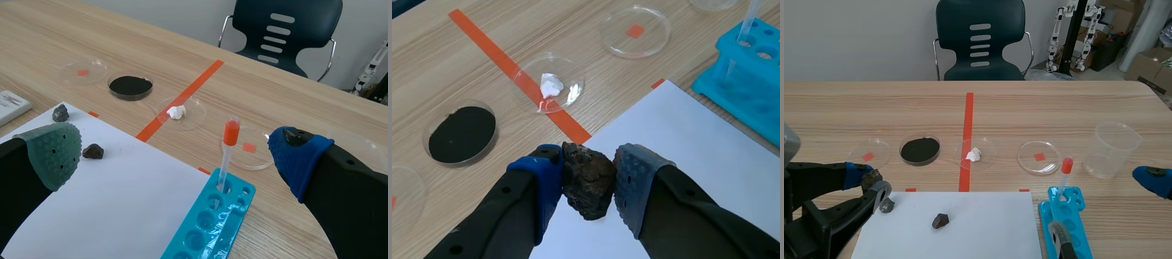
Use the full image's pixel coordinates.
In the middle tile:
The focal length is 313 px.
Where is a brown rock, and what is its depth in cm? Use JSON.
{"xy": [587, 195], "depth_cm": 13.8}
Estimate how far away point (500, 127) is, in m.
0.36
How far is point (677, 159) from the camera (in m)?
0.32
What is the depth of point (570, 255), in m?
0.28
